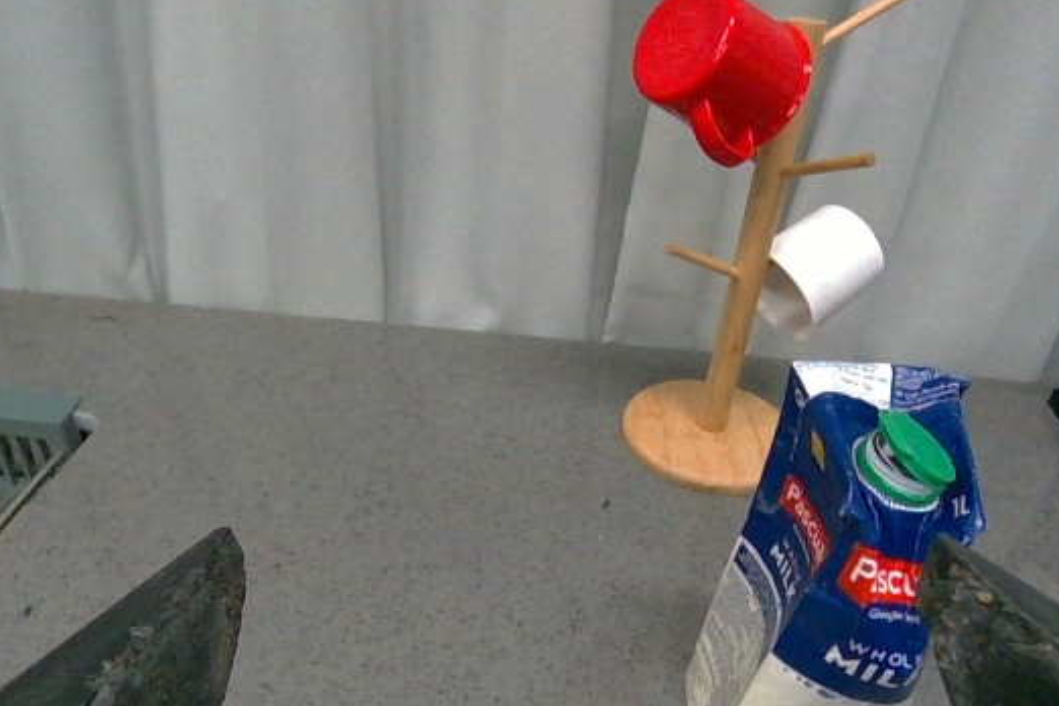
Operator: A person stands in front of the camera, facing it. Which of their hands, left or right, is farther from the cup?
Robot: right
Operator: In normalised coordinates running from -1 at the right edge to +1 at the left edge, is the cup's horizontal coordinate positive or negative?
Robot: negative
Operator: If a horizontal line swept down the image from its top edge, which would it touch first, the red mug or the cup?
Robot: the red mug
